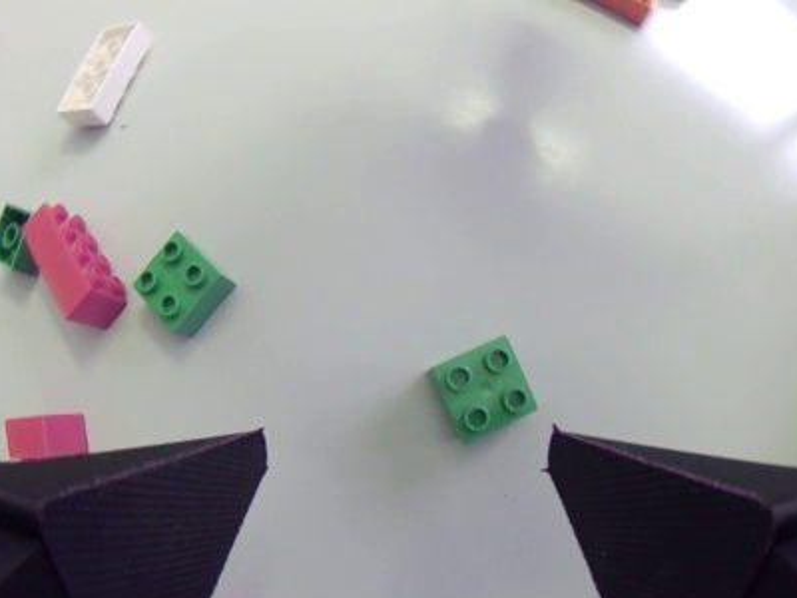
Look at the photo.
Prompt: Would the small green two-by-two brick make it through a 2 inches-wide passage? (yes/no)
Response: yes

